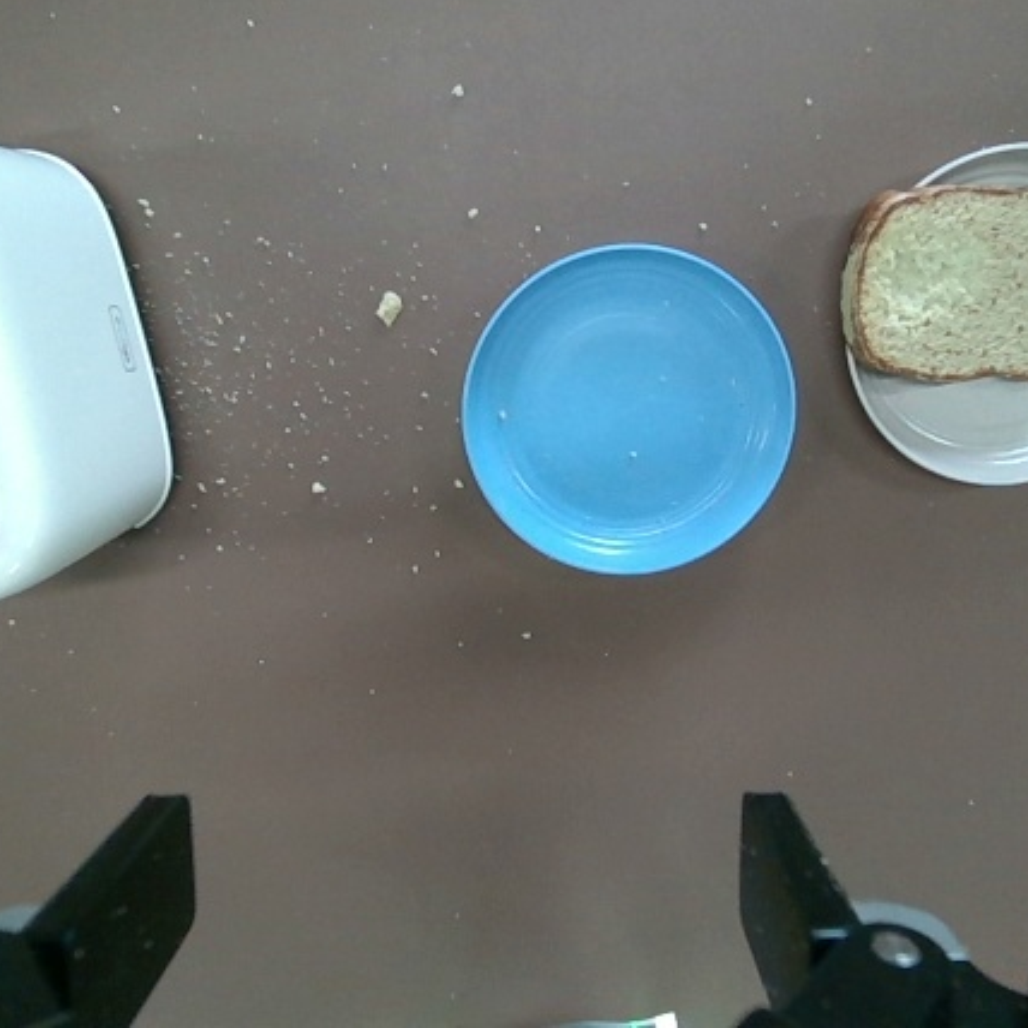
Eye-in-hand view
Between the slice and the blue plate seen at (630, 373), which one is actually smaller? the slice
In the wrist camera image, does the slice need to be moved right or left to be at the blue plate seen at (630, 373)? left
